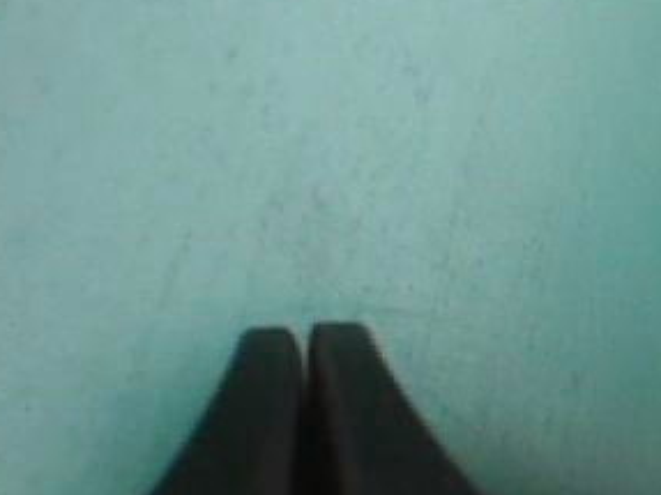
From where this photo was taken, how far away is the spot at (166, 295)? Reply in plain English.
Somewhere near 24.2 cm.

Guess how far the spot at (590, 328) is from the lens. Reply in plain English.
I'd estimate 38.1 cm.

For the spot at (166, 438) and the spot at (579, 445), whose distance to the camera is larger? Reply in plain English.
My answer is the spot at (579, 445).

In this picture, how far from the camera is the spot at (318, 433)? Reply in plain English.
About 9.9 cm.

How far back from the lens is the spot at (238, 86)? Reply in plain English.
About 26.1 cm.

